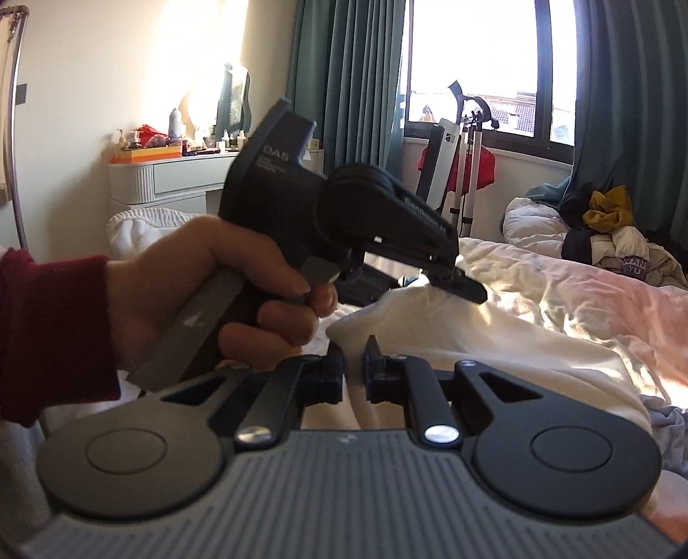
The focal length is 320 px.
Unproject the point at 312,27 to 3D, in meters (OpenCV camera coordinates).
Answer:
(-0.253, -1.591, 1.673)

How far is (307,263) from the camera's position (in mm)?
182

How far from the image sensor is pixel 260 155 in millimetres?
159

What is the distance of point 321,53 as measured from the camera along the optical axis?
1741 mm

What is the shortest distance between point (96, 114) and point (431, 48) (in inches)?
73.42

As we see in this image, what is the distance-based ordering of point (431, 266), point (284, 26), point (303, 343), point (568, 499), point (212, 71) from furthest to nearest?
point (284, 26), point (212, 71), point (431, 266), point (303, 343), point (568, 499)

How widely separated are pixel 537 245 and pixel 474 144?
54.3 cm

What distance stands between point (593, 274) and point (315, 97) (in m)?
1.900

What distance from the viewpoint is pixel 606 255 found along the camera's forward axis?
0.841 m

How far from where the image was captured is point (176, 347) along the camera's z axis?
0.126 meters

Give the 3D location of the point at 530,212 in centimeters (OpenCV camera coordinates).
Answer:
(72.0, -22.0, 112.4)

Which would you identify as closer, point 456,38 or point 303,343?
point 303,343

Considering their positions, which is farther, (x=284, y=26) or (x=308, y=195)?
(x=284, y=26)

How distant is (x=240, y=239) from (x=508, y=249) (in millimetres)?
568

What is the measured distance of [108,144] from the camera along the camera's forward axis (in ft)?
3.642

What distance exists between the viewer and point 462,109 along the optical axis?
1226 mm

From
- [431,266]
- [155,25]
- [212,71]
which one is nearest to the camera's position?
[431,266]

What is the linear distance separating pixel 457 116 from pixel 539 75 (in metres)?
0.666

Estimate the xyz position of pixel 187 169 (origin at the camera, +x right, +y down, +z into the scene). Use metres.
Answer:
(-0.684, -0.409, 1.173)

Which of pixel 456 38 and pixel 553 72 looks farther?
pixel 456 38

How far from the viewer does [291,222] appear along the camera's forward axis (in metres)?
0.171

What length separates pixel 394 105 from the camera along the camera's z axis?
1592mm
